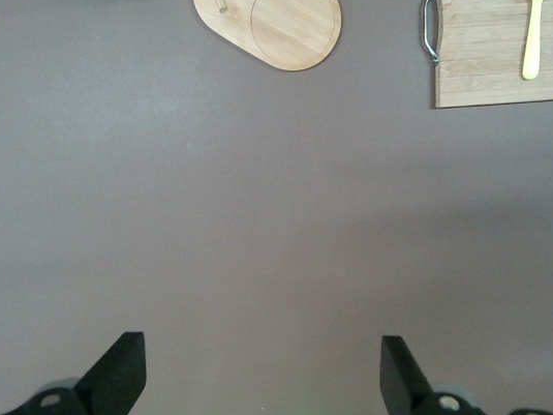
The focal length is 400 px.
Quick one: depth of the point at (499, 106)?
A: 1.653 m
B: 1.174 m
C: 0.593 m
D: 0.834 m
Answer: C
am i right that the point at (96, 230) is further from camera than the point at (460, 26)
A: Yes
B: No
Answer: A
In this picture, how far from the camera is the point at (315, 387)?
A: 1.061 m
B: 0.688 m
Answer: B
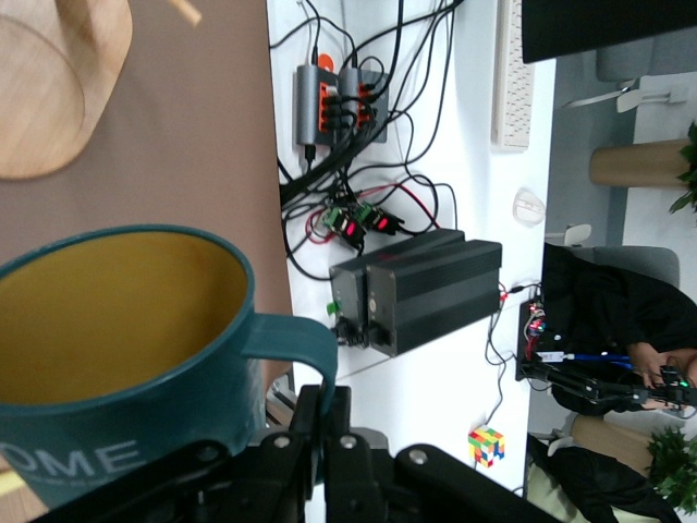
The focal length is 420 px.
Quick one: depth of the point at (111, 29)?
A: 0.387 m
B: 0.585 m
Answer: A
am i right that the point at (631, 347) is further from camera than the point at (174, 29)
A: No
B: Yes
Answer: B
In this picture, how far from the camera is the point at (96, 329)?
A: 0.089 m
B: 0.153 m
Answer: B
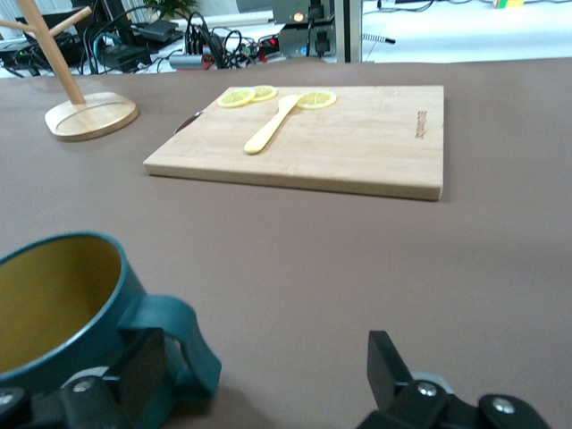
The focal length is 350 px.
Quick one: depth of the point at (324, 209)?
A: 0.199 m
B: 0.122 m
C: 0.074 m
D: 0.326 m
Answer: D
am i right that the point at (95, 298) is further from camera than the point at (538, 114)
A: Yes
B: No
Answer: B
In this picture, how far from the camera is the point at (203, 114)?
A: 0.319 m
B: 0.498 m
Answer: B
